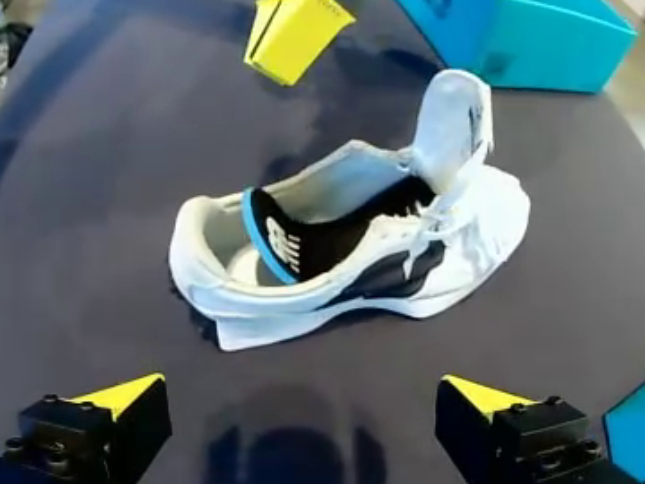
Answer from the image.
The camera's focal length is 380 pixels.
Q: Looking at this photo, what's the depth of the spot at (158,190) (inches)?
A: Around 12.9 in.
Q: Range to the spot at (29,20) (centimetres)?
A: Around 187.0 cm.
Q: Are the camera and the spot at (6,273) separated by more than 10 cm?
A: Yes.
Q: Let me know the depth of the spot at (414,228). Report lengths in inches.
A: Around 8.4 in.
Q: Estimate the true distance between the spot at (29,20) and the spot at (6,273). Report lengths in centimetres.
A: Around 306.2 cm.
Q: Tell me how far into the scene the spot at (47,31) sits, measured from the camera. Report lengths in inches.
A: Around 18.1 in.
